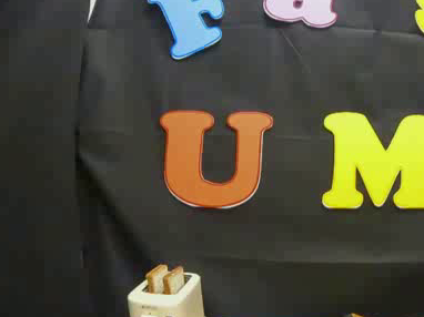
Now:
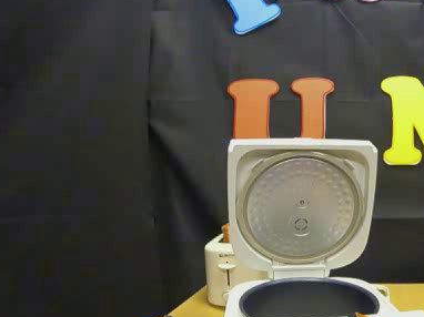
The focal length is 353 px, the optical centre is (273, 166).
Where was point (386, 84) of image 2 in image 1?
[330, 121]
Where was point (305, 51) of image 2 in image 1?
[245, 81]
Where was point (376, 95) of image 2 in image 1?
[318, 133]
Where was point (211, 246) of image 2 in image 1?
[134, 295]
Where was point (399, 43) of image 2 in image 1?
[347, 75]
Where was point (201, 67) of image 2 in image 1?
[135, 94]
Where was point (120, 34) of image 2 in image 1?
[50, 58]
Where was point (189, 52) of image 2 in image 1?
[122, 78]
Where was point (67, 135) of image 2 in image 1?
out of view
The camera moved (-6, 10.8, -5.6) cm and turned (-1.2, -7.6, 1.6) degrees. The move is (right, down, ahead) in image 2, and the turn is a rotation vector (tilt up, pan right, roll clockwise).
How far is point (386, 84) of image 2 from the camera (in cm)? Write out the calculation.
Same point in image 1: (330, 121)
Lens distortion: too large to triangulate
Depth ≈ 102.0 cm
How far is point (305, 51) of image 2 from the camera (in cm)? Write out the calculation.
Same point in image 1: (245, 81)
Lens distortion: too large to triangulate
Depth ≈ 106.4 cm
